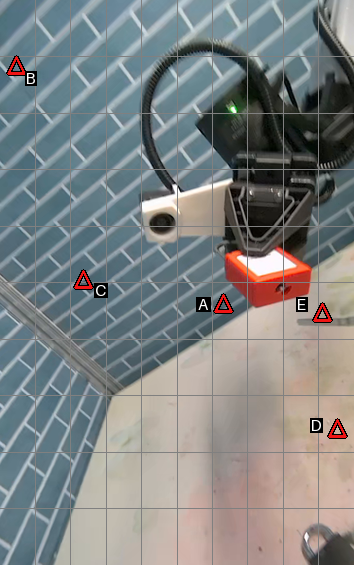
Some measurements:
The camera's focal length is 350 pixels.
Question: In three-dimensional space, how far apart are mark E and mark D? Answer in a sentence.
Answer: The real-world distance between mark E and mark D is approximately 244 mm.

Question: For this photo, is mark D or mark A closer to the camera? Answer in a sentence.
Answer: From the camera's viewpoint, the closer of mark D and mark A is mark D.

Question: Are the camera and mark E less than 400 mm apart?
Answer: Nope

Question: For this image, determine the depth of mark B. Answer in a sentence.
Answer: Along the camera's viewing axis, mark B is 704 mm out.

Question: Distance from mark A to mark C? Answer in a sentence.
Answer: Taking depth into account, mark C and mark A are 305 mm apart.

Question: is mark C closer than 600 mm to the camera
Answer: Nope

